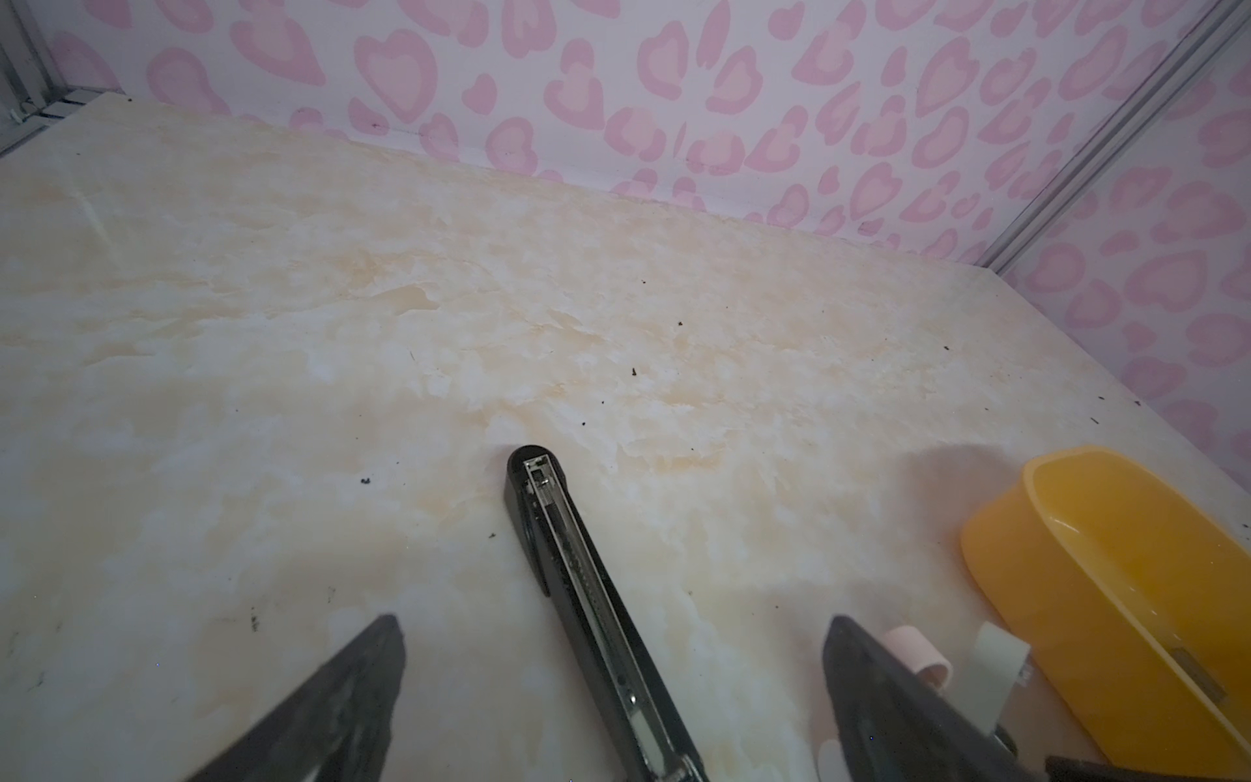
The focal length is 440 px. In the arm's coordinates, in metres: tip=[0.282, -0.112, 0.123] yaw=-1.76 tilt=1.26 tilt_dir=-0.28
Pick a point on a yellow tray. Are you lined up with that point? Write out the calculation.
Yellow tray: pixel (1066, 558)
Where the gripper would land if it went straight down: (525, 742)
Offset right in the picture ~ 0.266 m
Offset up in the picture ~ 0.071 m
Picture right, in the arm's axes = (cos(yaw), sin(yaw)) = (cos(-1.76), sin(-1.76)) = (-0.188, -0.982)
Picture up, in the arm's axes = (-sin(yaw), cos(yaw)) = (0.982, -0.188)
Move = offset right * picture right + offset up * picture up = 0.266 * (-0.188, -0.982) + 0.071 * (0.982, -0.188) = (0.020, -0.275) m
New position = tip + move = (0.282, -0.112) + (0.020, -0.275) = (0.302, -0.387) m
Distance to move = sqrt(0.020**2 + (-0.275)**2) = 0.276 m
Lined up (within 0.02 m)? 0.276 >= 0.02, so no
